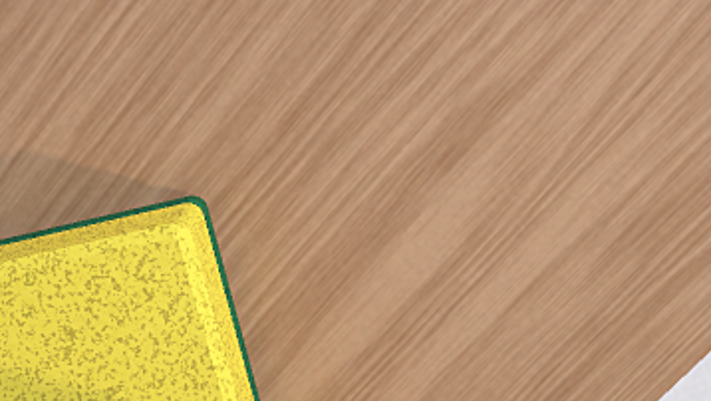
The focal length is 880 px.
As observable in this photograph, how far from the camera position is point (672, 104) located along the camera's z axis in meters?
0.168

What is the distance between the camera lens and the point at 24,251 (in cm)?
14.8

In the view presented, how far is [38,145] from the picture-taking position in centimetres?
16.4

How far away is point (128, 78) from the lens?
0.162m

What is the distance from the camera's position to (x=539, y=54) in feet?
0.542

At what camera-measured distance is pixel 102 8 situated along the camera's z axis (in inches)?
6.28

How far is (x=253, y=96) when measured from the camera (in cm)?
16.4
